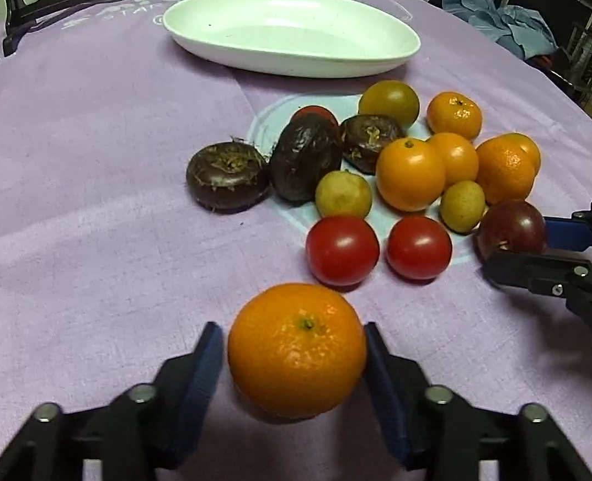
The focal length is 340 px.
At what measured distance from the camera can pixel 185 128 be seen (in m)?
0.200

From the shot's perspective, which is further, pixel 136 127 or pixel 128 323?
pixel 136 127

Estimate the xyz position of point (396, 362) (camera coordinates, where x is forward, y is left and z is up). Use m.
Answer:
(0.092, -0.030, -0.036)

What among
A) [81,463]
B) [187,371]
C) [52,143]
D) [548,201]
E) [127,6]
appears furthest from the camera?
[127,6]

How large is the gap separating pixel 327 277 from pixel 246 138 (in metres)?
0.111

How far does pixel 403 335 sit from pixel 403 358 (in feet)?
0.135

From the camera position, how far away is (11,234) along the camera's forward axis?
0.445 ft

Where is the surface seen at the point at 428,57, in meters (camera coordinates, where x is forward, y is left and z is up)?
(0.334, -0.156, 0.214)

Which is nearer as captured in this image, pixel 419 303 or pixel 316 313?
pixel 316 313

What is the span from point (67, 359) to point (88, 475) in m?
0.048

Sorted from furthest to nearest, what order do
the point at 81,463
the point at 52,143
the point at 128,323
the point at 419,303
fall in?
the point at 52,143 > the point at 419,303 > the point at 128,323 > the point at 81,463

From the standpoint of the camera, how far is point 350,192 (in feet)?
0.494

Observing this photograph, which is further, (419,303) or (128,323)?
(419,303)

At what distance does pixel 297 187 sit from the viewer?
0.155 metres

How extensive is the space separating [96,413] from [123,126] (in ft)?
0.609

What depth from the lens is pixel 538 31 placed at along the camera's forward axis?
87.8 centimetres

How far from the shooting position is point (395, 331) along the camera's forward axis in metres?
0.134

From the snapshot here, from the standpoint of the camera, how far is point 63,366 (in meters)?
0.105

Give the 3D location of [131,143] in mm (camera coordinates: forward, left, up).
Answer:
(186, 101, 60)

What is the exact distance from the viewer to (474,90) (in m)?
0.297

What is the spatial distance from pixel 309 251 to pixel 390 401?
0.072 metres

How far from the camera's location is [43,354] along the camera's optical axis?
0.106m

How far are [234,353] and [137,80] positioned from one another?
24.0cm
